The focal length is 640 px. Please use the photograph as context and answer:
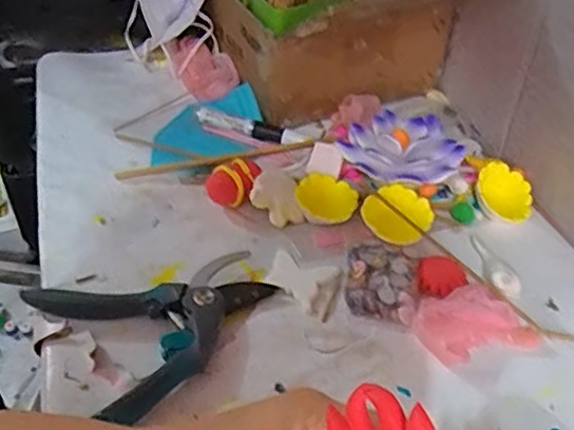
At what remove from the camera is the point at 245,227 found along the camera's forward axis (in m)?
0.565

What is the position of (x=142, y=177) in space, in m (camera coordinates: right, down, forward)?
(-0.137, -0.036, 0.601)

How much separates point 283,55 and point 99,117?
20.9 cm

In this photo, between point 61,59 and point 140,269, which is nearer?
point 140,269

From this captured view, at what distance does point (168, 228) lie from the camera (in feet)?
1.820

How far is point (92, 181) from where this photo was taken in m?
0.597

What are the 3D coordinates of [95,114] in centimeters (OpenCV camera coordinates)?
(-20.4, -10.7, 67.0)

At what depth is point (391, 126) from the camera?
599 millimetres

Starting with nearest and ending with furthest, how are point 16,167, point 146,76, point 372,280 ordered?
point 372,280 < point 146,76 < point 16,167

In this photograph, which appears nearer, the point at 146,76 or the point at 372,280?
the point at 372,280

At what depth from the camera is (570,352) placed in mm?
471

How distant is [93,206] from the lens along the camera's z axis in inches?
22.52

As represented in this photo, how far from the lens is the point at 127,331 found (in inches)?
18.46

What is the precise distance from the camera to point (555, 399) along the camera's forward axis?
0.443 metres

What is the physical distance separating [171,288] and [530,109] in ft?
1.170

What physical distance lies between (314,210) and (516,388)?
215 millimetres

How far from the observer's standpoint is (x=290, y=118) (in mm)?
668

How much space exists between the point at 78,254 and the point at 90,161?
12.6 cm

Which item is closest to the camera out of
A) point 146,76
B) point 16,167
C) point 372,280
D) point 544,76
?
point 372,280

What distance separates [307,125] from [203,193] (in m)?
0.150

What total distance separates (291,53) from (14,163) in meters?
0.465

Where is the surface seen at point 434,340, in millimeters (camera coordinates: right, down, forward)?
(102, 88, 447)

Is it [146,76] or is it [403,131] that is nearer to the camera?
[403,131]
